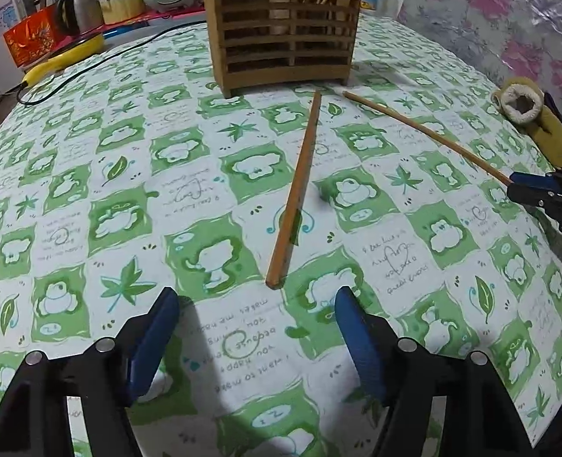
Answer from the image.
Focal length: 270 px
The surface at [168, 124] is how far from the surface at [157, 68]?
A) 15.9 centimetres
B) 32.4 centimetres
A
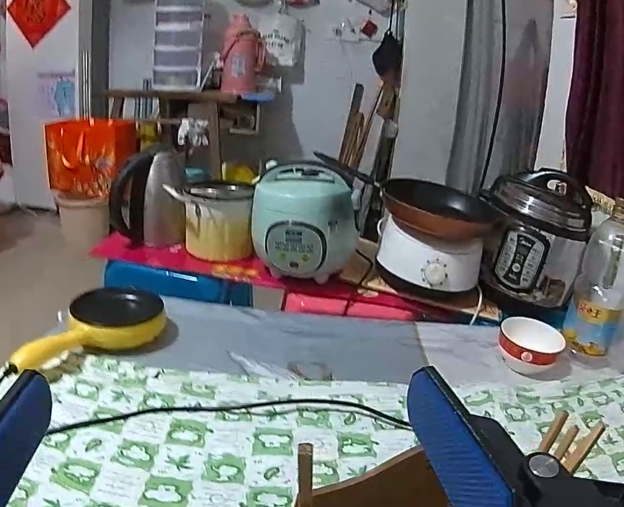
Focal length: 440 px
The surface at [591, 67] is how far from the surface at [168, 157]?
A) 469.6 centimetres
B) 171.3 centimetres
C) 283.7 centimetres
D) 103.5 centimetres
D
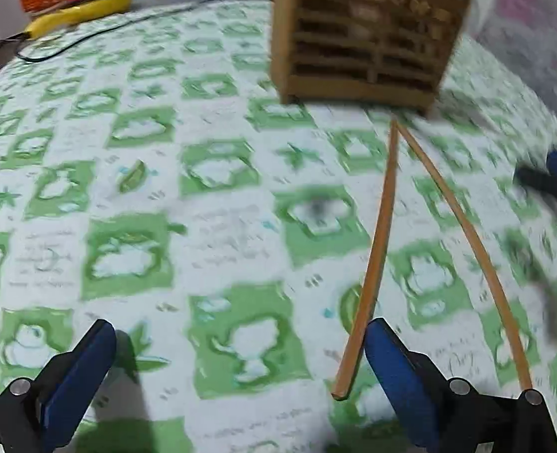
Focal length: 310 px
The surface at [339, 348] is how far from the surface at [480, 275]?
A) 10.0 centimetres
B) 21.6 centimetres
A
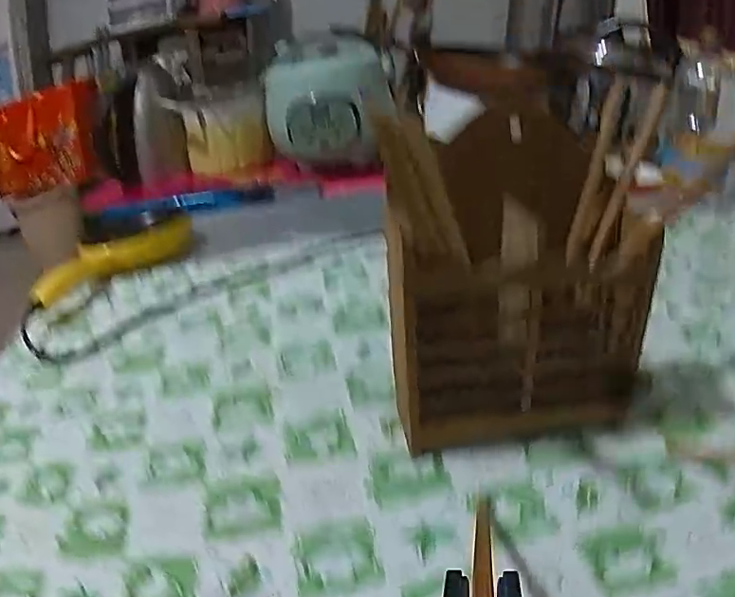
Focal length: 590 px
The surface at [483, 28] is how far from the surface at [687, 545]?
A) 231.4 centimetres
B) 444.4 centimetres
A
